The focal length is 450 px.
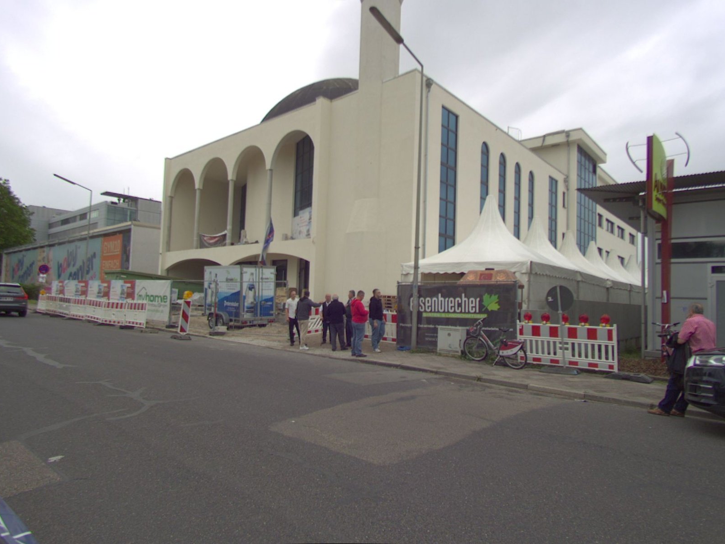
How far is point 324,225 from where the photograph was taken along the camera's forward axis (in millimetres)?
23847

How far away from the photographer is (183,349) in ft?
37.2

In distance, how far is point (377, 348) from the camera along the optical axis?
12.9 meters

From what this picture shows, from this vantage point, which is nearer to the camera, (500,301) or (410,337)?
(500,301)

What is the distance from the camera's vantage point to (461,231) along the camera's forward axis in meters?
23.9

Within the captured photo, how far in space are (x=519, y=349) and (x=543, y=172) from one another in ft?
86.5

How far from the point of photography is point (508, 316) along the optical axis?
11.7 meters

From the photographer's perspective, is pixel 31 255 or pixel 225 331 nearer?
pixel 225 331

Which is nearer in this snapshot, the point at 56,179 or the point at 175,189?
the point at 56,179

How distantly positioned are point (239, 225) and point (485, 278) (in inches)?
1178

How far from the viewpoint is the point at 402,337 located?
43.6 ft

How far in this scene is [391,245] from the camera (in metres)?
21.1

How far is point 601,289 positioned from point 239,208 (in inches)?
1166

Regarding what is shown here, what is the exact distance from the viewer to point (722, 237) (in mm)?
12951

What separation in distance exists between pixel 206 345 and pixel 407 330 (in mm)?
5977

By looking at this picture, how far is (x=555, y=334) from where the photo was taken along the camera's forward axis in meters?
10.6

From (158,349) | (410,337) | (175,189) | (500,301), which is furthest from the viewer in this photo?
(175,189)

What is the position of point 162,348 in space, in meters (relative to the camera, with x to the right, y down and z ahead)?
(-5.11, 1.89, 11.34)

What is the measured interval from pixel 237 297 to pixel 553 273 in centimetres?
1182

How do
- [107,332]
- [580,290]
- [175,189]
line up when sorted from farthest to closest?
[175,189], [580,290], [107,332]

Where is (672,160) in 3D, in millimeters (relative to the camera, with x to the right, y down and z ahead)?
(8060, -2824, 12114)

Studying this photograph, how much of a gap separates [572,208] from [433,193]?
20671 mm

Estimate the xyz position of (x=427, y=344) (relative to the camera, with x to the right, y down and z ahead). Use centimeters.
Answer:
(181, 198, 1279)
